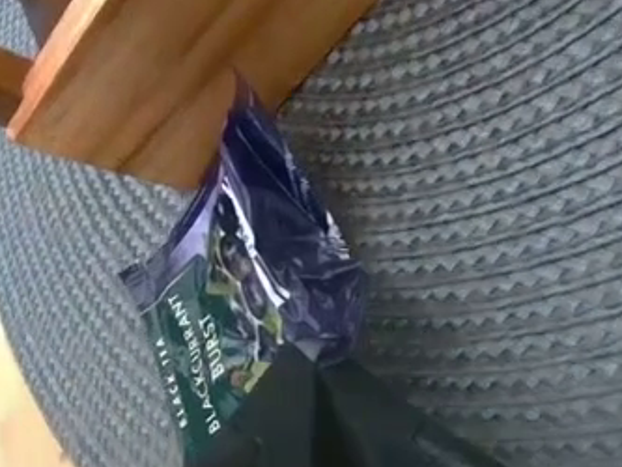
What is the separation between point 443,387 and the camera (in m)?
0.10

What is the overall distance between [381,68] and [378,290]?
0.142ft

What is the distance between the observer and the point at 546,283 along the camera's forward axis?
0.10 metres

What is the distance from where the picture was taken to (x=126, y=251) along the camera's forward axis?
15.8 cm

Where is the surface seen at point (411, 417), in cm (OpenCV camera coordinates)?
(1.2, 2.3, 7.7)

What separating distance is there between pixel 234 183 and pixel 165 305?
3.5cm

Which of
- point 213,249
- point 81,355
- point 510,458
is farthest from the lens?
point 81,355

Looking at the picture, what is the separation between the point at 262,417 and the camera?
0.07 m

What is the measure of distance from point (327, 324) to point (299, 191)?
0.083 ft

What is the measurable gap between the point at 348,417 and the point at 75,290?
118 millimetres

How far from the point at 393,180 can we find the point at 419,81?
0.062 ft

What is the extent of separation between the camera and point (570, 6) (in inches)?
4.05

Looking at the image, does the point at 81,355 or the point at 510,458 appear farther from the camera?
the point at 81,355

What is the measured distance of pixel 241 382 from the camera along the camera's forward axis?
0.373ft

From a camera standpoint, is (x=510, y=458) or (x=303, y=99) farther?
(x=303, y=99)

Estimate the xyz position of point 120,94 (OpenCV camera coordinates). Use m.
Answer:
(-0.035, -0.026, 0.110)

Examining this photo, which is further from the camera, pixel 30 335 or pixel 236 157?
pixel 30 335

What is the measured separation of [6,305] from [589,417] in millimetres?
174

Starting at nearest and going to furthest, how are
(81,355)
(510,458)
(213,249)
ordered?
1. (510,458)
2. (213,249)
3. (81,355)

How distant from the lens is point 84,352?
163 mm

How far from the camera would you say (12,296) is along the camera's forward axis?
7.47 inches

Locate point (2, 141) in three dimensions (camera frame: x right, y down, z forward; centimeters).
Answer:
(-11.0, -3.3, 20.7)

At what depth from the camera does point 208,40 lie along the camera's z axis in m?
0.11
